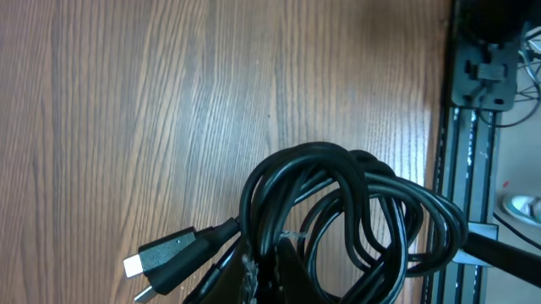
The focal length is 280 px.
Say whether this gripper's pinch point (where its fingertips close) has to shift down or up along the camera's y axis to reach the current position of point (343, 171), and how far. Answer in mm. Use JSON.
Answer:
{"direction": "up", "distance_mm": 26}

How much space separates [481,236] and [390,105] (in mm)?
172

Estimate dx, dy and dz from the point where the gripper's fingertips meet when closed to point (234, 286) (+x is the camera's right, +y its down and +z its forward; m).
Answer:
(-0.007, -0.003, -0.033)

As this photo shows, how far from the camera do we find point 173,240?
106 mm

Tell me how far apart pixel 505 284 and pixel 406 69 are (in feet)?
0.894

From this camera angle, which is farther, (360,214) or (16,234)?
(16,234)

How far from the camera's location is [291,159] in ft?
0.337

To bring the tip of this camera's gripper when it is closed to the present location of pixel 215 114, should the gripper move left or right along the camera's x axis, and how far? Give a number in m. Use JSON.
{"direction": "left", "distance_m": 0.067}

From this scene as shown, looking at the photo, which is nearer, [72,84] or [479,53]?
[479,53]

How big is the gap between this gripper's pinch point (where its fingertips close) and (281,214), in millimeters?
13

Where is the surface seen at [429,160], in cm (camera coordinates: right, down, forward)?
(19.2, 1.0, 33.0)

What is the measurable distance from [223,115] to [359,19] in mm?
204

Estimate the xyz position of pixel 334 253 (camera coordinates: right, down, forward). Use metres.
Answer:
(0.075, 0.121, 0.327)

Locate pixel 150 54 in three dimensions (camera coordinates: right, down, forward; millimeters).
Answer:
(-150, -121, 338)

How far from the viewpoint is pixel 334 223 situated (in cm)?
32.7

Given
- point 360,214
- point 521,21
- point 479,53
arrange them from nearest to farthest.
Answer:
point 360,214, point 521,21, point 479,53

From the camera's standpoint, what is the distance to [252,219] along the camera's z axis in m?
0.098

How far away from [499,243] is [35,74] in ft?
1.813

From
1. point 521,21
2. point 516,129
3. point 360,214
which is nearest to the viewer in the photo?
point 360,214

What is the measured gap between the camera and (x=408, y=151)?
1.086ft

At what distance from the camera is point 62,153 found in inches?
13.19

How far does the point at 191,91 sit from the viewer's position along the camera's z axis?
336mm

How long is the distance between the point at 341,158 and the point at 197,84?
270 mm

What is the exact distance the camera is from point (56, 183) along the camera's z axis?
13.15 inches

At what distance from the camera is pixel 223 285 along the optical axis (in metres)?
0.063

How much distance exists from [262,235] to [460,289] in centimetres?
33.1

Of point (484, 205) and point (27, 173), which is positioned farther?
point (27, 173)
